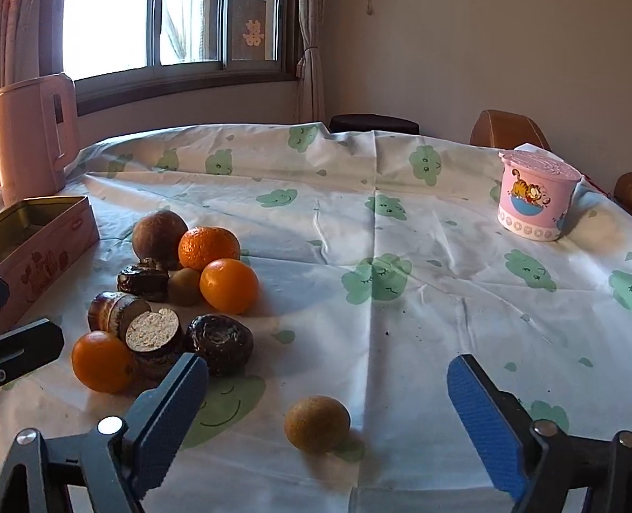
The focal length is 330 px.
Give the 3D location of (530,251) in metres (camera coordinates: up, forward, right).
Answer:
(0.006, 0.290, 0.221)

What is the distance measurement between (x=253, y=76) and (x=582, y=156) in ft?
7.687

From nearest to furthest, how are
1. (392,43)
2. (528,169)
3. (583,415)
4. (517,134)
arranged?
(583,415)
(528,169)
(517,134)
(392,43)

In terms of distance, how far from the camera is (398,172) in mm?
409

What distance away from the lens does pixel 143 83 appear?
122.1cm

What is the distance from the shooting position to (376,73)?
221.3 centimetres

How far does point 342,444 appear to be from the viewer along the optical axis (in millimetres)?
131

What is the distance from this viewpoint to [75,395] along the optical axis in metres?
0.140

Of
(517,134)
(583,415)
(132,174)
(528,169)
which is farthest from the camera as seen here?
(517,134)

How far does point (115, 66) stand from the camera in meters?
1.118

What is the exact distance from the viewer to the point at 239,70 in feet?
5.804

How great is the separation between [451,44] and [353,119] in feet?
3.123

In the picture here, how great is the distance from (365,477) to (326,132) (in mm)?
442

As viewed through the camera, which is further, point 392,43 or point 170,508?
point 392,43

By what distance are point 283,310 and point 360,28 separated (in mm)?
2604

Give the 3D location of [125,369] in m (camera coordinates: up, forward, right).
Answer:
(-0.057, 0.143, -0.098)

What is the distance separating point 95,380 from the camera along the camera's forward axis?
5.33 inches

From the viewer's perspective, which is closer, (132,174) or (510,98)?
(132,174)

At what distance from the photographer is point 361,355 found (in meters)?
0.178

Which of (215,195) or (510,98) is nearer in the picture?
(215,195)

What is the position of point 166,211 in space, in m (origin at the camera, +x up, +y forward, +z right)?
(0.035, 0.238, -0.117)

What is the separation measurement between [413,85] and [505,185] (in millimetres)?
2222

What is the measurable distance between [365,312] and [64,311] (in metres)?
0.225
